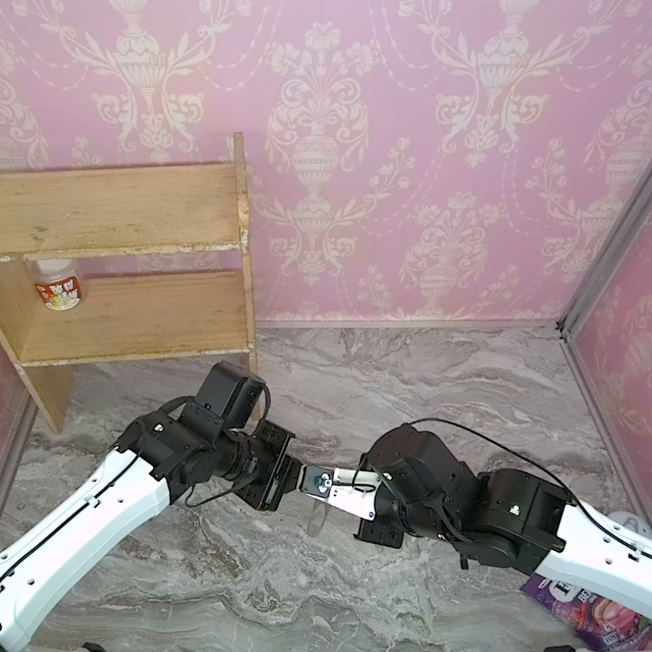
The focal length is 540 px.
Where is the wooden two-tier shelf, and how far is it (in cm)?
(119, 264), 115.7 cm
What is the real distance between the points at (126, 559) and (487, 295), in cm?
92.0
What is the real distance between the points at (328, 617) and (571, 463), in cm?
53.7
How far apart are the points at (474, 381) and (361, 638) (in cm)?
57.5
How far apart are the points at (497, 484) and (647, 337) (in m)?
0.738
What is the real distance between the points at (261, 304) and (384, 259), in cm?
28.9
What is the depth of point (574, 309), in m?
1.216
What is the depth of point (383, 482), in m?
0.532
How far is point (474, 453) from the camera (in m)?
1.018
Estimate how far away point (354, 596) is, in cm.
85.2
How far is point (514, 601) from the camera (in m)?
0.846
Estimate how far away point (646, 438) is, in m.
1.014
